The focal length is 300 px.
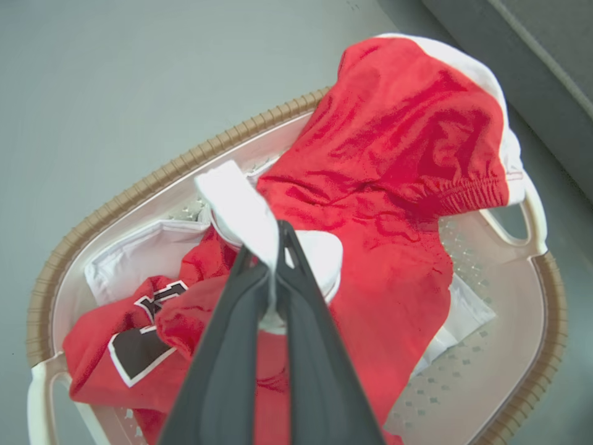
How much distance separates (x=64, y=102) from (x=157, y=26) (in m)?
0.163

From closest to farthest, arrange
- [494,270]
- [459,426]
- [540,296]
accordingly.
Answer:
1. [459,426]
2. [540,296]
3. [494,270]

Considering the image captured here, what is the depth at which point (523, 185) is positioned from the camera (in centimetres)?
18.8

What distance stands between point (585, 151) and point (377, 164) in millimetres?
267

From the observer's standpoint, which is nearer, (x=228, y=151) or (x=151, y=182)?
(x=151, y=182)

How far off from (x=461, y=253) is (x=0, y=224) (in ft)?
1.560

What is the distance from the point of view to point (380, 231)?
0.243m

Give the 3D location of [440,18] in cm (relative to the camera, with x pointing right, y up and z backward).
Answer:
(18.6, 26.5, -40.6)

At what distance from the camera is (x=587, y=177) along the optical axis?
1.145ft

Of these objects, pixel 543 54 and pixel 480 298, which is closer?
pixel 480 298

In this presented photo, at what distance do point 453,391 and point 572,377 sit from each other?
0.891 feet

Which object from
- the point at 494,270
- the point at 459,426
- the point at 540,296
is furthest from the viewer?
the point at 494,270

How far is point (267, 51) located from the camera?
41.6 cm

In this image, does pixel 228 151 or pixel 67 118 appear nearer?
pixel 228 151

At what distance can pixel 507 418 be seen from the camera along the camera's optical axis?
167mm

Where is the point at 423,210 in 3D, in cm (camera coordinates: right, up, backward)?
(9.6, 0.9, -23.8)

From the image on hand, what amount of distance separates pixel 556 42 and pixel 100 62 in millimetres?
511

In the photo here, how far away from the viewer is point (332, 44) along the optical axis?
43.9 cm

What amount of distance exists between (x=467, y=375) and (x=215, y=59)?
439 mm

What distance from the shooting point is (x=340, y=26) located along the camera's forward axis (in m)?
0.450

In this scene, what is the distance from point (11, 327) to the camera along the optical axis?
27.5cm

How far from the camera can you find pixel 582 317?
0.389 m

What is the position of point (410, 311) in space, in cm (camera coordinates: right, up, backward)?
(8.0, -6.3, -21.5)
